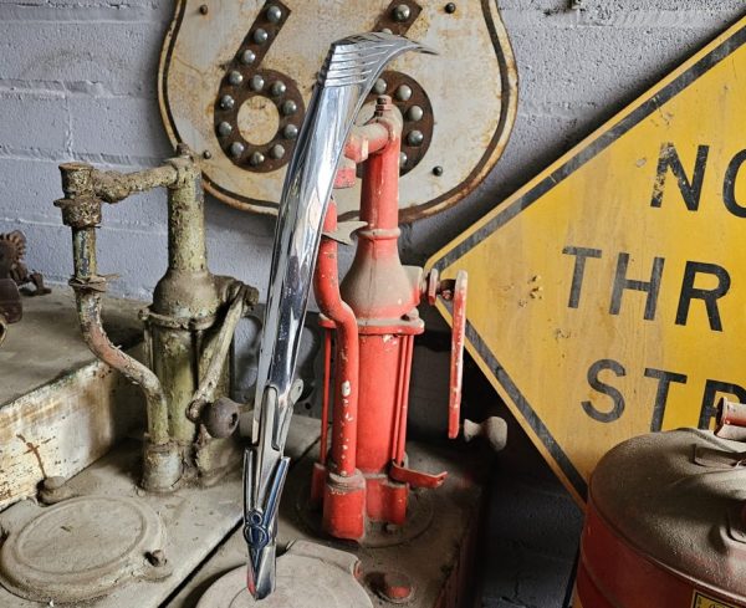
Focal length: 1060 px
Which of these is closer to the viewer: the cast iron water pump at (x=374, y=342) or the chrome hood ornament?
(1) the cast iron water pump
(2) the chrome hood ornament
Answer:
(2)
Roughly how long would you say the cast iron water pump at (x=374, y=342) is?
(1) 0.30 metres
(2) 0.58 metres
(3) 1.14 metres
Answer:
(2)
